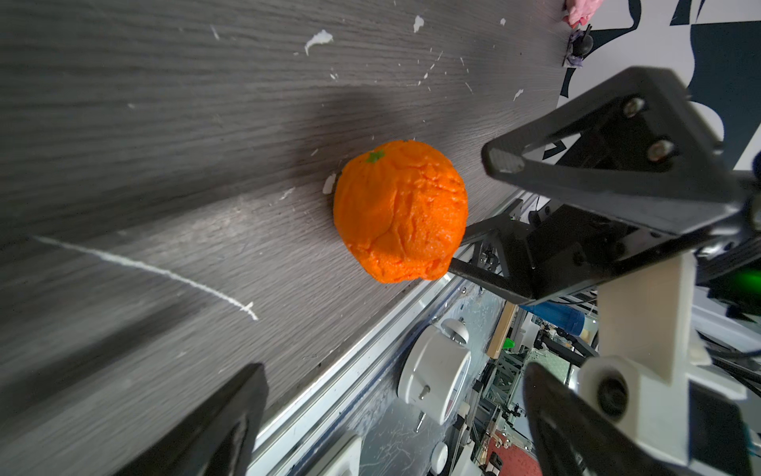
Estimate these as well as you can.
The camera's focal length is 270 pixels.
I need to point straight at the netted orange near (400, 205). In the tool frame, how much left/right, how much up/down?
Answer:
0.005 m to the right; 0.045 m up.
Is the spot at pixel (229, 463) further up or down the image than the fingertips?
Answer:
Down.
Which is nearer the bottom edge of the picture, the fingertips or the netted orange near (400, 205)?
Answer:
The fingertips.
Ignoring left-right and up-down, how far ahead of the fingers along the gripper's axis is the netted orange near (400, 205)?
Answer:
0.043 m.
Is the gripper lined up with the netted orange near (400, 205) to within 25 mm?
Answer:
Nope.
